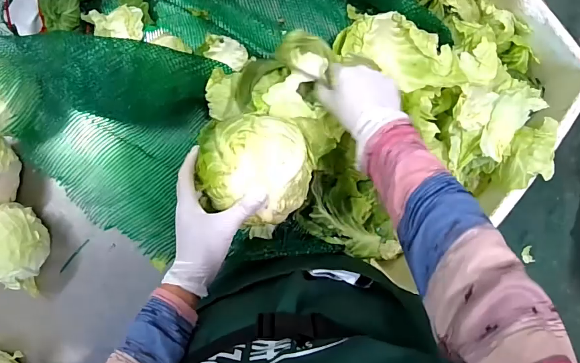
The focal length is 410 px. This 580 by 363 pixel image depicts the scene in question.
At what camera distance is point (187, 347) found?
39.8cm

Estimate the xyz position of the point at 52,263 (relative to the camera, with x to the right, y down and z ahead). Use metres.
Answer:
(-0.381, 0.146, 0.580)

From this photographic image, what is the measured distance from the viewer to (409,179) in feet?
1.295

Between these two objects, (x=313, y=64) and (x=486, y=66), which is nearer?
(x=313, y=64)

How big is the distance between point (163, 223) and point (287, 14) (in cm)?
35.2

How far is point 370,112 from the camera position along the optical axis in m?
0.453

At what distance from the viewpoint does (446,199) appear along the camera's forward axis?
14.49 inches

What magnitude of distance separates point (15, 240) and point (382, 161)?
0.496 meters

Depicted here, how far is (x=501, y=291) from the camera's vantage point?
28.7 centimetres

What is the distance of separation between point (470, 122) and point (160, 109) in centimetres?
44.3

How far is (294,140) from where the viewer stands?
1.558 ft

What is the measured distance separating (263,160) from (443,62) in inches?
11.88

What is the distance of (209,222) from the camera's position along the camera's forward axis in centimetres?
44.1

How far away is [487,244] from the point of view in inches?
12.68

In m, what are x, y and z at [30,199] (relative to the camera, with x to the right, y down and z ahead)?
(-0.427, 0.043, 0.585)

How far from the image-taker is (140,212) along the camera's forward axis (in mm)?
493

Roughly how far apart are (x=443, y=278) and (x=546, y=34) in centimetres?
71.1

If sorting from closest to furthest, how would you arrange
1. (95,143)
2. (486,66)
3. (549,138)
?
(95,143) → (486,66) → (549,138)

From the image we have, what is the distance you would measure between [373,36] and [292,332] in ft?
1.376

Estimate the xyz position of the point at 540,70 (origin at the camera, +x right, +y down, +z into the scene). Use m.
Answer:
(0.614, -0.248, 0.842)

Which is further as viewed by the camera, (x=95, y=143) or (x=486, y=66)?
(x=486, y=66)

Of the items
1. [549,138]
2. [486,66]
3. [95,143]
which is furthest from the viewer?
[549,138]
